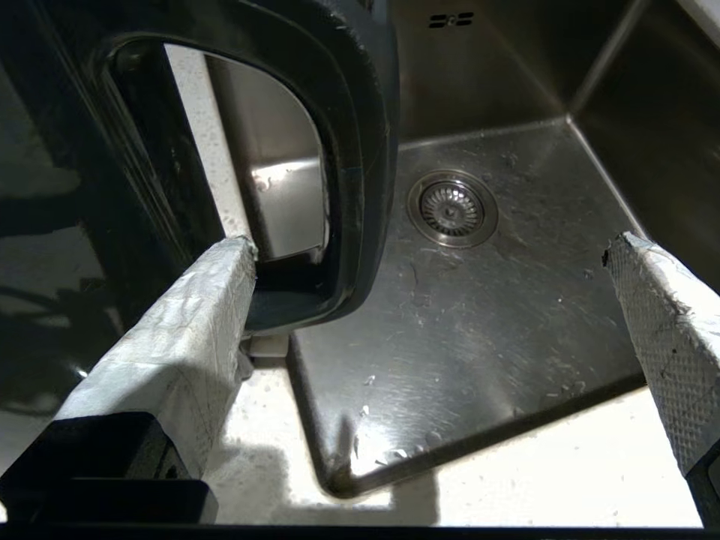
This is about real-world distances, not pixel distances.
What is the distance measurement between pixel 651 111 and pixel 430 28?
0.943 ft

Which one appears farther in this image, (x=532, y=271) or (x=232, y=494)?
(x=532, y=271)

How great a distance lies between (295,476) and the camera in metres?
0.239

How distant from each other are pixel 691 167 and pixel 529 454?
17.65 inches

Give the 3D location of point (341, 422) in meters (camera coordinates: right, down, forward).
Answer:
(-0.017, 0.147, 0.471)

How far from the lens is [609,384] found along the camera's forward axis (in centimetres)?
51.0

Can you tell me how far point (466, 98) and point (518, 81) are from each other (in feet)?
0.227

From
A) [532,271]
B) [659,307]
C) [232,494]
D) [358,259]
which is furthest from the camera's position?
[532,271]

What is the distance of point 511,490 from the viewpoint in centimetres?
24.5

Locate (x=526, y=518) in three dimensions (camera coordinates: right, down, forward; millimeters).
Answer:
(85, 127, 241)

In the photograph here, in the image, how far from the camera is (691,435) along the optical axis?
82 mm

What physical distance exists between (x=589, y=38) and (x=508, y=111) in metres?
0.124

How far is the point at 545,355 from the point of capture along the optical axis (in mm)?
520

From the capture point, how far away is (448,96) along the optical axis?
58.1 cm

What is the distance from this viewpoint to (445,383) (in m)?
0.497

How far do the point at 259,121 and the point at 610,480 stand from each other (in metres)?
0.447

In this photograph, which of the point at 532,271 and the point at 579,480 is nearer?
the point at 579,480

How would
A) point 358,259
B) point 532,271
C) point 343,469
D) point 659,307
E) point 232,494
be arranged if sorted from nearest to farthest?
point 659,307, point 358,259, point 232,494, point 343,469, point 532,271

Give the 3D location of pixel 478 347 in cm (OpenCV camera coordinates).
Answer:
(12.8, 8.4, 51.8)

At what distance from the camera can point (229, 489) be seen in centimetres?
23.4

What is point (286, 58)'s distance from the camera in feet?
0.293

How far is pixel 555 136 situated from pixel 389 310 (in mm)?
361
